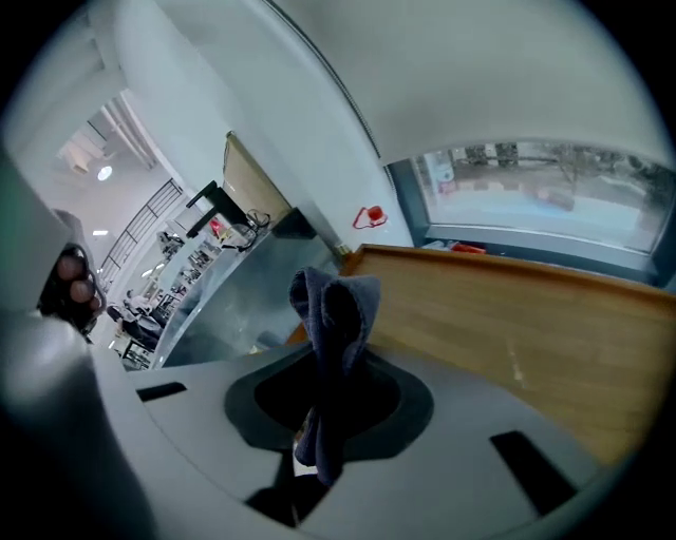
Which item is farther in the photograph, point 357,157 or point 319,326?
point 357,157

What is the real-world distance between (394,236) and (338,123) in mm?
327

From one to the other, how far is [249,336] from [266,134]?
330mm

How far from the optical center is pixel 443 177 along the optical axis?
47.9 cm

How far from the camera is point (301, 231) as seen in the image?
0.262 m

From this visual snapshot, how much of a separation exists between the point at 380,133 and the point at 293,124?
18.5 cm

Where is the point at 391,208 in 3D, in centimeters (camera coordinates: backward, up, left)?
(-42.0, 16.0, -15.2)

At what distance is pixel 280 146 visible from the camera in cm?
21.7

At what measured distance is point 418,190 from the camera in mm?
463

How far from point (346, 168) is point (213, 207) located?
350 mm

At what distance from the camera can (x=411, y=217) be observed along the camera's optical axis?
1.493ft

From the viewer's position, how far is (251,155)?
0.849 ft

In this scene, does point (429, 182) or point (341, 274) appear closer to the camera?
point (341, 274)

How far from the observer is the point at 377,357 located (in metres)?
0.077

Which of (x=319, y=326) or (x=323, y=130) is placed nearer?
(x=319, y=326)

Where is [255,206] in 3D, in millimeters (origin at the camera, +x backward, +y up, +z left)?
(-435, 179, 250)

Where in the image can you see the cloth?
[333, 317]

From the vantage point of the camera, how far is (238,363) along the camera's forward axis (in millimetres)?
64
